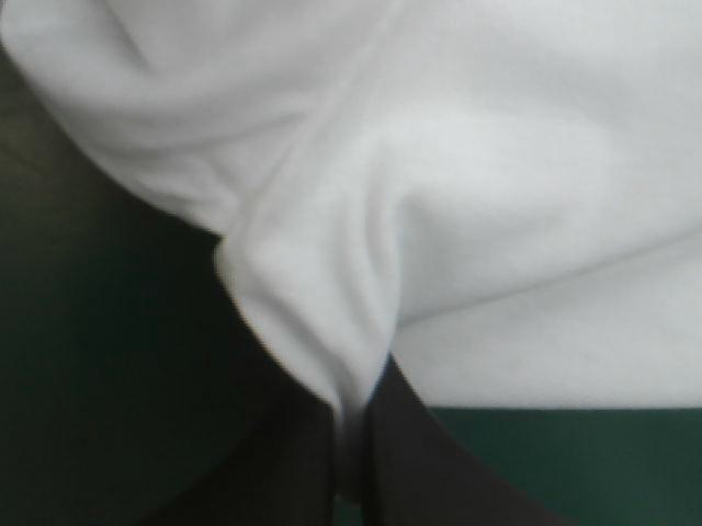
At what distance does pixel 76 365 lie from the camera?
11.4cm

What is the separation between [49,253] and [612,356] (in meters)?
0.125

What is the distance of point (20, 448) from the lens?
11.9 cm

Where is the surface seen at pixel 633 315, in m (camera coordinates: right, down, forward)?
(0.068, 0.019, 0.130)

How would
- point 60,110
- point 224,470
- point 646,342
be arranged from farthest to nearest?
point 646,342
point 60,110
point 224,470

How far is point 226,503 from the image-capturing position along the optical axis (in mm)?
62

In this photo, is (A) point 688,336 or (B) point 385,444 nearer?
(B) point 385,444

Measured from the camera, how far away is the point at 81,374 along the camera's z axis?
0.375ft

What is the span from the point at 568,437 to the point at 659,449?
26mm

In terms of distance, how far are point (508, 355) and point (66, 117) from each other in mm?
105

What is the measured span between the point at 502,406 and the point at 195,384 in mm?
71

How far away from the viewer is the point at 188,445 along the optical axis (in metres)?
0.123

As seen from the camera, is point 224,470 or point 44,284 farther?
point 44,284

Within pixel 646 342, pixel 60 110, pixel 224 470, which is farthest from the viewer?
pixel 646 342

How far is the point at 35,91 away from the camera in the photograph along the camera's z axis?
0.095 meters

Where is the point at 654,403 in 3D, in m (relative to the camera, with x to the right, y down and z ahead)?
(0.074, 0.041, 0.132)

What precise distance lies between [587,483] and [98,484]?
0.119 m

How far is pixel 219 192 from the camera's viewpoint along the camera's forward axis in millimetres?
106

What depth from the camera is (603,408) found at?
0.433 ft

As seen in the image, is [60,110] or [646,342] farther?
[646,342]

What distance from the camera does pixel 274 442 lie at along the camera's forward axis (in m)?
0.077

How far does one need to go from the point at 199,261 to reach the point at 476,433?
0.078 metres

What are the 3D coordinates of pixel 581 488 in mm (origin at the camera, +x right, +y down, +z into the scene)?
(60, 65, 140)
